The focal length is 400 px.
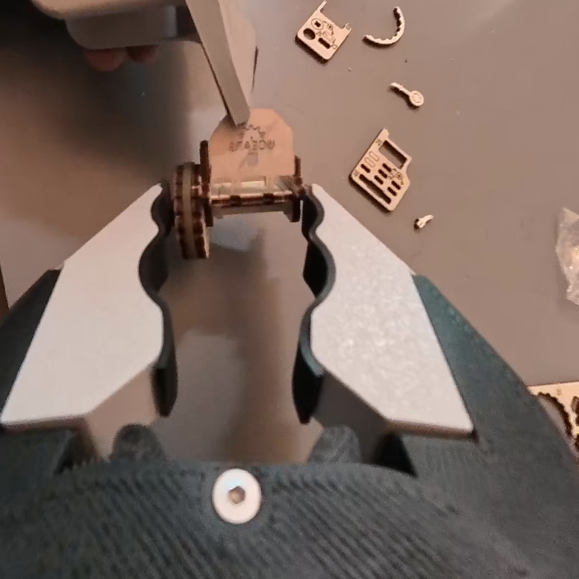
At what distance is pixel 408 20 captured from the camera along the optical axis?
225 mm

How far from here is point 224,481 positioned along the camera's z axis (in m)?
0.056

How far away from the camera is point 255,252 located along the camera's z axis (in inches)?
6.92

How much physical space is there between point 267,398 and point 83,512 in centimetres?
12.4

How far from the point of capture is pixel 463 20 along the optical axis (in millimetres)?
243

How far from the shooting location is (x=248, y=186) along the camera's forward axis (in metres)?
0.124

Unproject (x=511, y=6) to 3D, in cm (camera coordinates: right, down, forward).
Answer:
(14.9, -19.4, 26.1)

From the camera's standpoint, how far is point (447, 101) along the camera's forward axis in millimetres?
230

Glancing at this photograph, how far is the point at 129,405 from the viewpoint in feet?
0.225

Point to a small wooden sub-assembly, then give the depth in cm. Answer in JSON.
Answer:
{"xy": [239, 193], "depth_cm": 12.4}

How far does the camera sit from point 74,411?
2.50 inches

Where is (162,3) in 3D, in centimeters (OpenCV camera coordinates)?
(-3.7, -8.3, 9.9)
